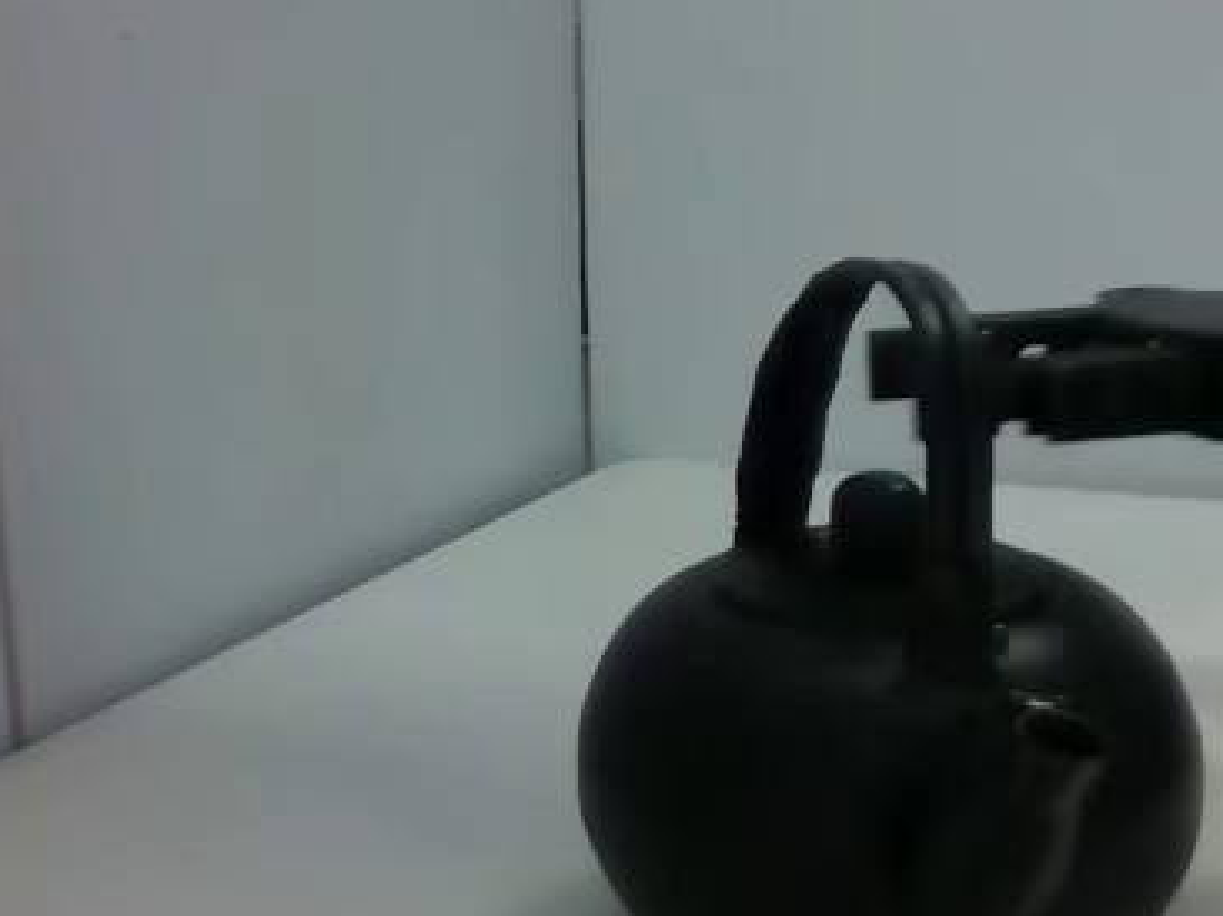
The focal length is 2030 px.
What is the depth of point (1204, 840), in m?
0.51
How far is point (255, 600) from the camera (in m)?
0.73
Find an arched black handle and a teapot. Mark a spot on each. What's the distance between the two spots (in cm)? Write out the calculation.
Arched black handle: at (796, 376), depth ~ 43.2 cm
Teapot: at (893, 753), depth ~ 39.3 cm
Difference across the image ~ 7.6 cm
Depth difference = 43.2 - 39.3 = 3.9 cm
Total distance = sqrt(difference across the image**2 + depth difference**2) = sqrt(7.6**2 + 3.9**2) = 8.5 cm
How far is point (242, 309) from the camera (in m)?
0.71
